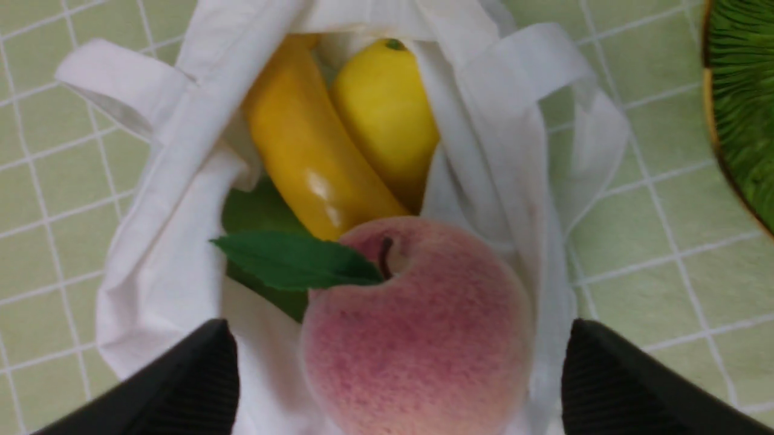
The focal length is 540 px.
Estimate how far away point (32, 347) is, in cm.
32.7
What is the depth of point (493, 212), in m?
0.21
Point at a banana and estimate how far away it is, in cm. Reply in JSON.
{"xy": [308, 164], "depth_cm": 21.1}
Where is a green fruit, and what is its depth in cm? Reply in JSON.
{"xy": [256, 211], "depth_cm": 22.7}
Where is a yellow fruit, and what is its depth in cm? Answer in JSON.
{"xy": [387, 114], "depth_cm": 22.9}
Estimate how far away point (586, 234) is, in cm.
28.1
